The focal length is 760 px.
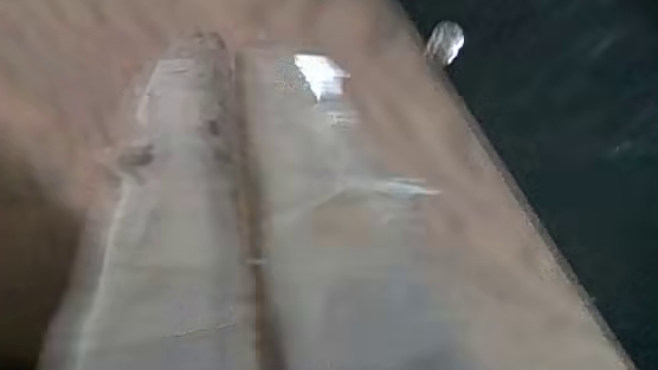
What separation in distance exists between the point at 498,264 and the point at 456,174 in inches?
2.06

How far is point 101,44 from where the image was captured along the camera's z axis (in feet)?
1.529

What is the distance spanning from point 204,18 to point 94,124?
12.4 cm

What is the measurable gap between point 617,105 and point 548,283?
0.213 meters

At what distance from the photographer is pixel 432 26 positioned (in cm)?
22.9

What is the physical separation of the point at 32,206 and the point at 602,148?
44.7 centimetres

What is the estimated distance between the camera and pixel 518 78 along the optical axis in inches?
8.96

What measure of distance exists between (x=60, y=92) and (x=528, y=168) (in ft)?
1.171

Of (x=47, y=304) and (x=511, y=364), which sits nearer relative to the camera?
(x=511, y=364)

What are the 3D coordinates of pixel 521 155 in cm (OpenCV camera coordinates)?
(5.3, -0.9, 23.8)

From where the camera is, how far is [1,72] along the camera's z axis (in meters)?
0.513

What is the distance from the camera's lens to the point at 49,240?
0.568m

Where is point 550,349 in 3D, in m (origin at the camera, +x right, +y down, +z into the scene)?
(0.109, 0.083, 0.437)

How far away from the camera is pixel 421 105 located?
0.404 m

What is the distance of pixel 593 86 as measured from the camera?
22.1 cm

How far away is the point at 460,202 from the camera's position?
0.420 m

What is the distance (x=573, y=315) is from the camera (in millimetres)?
424

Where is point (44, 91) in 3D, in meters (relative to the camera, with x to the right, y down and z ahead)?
(-0.198, -0.064, 0.504)

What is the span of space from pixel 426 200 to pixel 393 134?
0.130 feet
